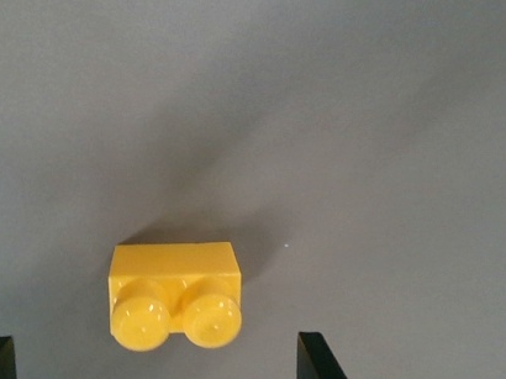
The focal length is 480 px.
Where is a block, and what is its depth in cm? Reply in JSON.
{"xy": [167, 288], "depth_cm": 22.5}
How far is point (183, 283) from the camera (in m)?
0.226
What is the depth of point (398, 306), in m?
0.277
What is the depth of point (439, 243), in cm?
27.0
